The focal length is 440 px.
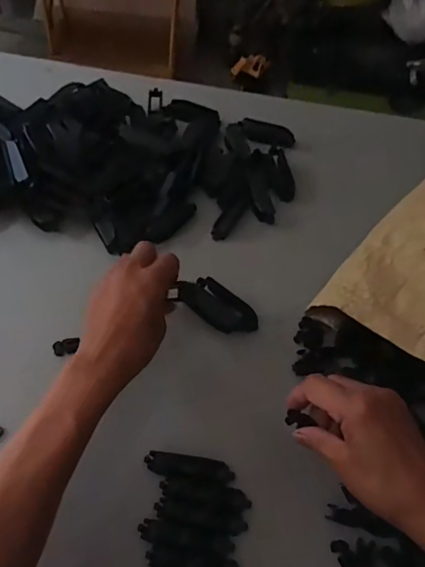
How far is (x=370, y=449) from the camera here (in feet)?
0.932

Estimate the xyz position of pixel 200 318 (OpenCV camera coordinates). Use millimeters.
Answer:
(-13, 38, 457)

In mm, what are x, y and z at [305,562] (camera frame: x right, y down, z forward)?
(77, 227, 336)

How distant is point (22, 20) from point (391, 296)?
1.875m

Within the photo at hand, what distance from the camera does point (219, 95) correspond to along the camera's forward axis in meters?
0.674

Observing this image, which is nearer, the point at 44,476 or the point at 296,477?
the point at 44,476

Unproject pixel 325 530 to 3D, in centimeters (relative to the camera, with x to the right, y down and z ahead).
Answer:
(9.5, 20.5, 34.7)

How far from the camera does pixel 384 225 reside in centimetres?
50.8

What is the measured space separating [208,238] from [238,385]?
0.599ft

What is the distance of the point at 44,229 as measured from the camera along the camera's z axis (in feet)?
1.632

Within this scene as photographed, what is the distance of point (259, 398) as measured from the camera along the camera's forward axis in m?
0.409

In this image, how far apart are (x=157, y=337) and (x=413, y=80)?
5.231ft

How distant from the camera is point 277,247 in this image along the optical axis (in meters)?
0.545

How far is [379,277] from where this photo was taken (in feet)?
1.499

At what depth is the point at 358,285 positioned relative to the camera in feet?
1.486

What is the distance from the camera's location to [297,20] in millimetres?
1655

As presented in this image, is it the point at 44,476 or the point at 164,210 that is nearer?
the point at 44,476

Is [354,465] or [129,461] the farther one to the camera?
[129,461]

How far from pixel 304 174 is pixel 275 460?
36.6 centimetres

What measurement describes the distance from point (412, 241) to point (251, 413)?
0.235m

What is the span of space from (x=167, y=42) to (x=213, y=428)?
4.768 ft

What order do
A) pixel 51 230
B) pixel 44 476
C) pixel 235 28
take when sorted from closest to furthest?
pixel 44 476 → pixel 51 230 → pixel 235 28

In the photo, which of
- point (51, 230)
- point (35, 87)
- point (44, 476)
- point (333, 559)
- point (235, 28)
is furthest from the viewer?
point (235, 28)
